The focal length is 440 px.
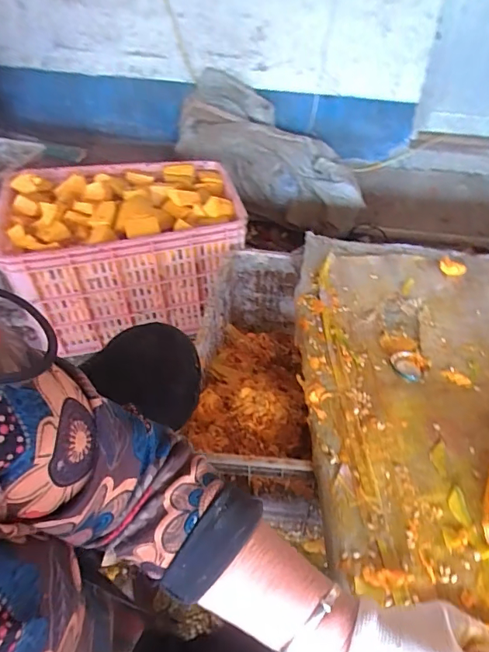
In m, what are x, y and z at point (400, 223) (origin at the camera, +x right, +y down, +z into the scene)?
(0.566, -0.363, 1.600)

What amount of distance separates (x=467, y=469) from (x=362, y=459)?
0.493 feet

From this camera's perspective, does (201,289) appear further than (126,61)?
No

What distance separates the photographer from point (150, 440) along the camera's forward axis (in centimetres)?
31.7

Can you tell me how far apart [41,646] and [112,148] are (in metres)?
1.970

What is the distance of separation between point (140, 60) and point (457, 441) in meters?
1.616

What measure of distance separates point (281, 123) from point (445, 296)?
1.137m

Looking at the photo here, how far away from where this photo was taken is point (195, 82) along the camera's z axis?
5.613 ft

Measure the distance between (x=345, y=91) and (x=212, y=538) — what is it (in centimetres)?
172.4

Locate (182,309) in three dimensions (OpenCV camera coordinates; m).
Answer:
(-0.148, -0.035, 1.120)

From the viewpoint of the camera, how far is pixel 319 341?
2.520 ft

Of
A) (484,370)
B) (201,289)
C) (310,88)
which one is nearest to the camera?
(484,370)

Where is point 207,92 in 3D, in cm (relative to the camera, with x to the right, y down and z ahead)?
(-11.7, -80.4, 168.8)

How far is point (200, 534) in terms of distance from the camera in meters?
0.296

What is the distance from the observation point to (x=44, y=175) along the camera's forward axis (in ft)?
3.764

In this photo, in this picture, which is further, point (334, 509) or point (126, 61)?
point (126, 61)

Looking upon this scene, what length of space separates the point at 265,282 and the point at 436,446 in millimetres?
571

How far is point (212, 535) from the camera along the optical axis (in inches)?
11.69

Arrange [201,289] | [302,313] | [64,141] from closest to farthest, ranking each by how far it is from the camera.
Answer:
1. [302,313]
2. [201,289]
3. [64,141]

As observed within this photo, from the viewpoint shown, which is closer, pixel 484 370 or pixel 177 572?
pixel 177 572

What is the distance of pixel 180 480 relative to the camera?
311mm

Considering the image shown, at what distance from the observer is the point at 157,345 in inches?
24.41

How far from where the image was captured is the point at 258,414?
0.714m
